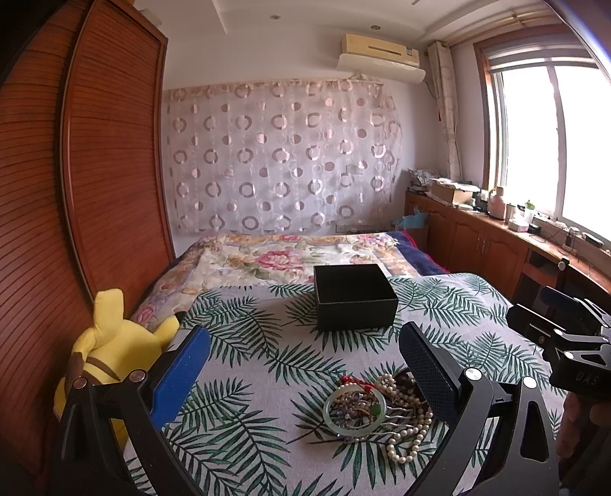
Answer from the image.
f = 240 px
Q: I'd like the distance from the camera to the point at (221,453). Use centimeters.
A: 17.4
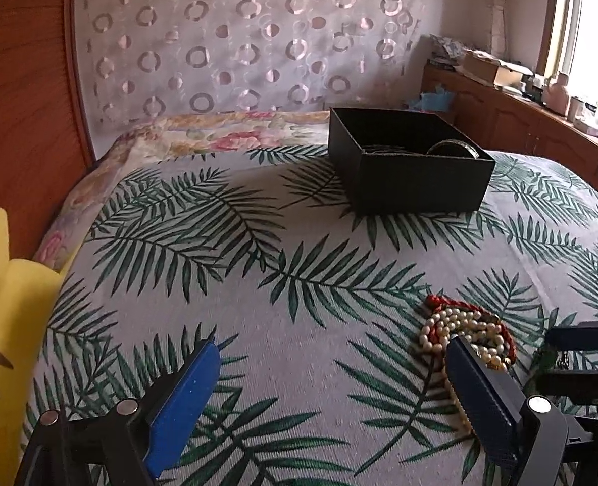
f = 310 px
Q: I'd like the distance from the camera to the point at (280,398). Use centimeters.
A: 13.9
